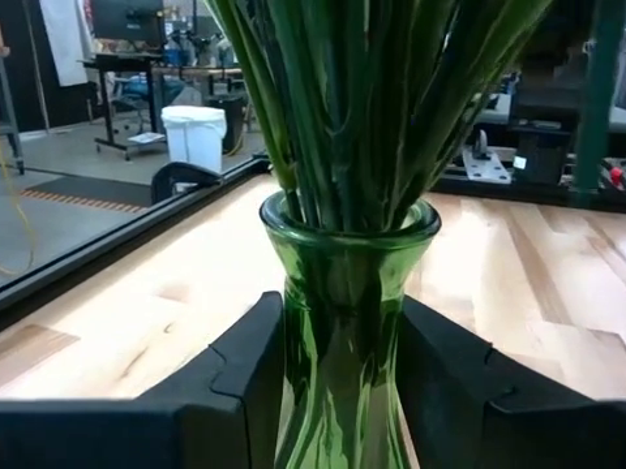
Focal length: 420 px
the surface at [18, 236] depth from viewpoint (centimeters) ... 210.9
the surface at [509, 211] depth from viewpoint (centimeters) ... 39.6
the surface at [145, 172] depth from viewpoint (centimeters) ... 305.2
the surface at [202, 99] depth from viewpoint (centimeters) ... 290.2
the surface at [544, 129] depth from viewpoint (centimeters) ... 49.9
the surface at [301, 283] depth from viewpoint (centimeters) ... 8.6
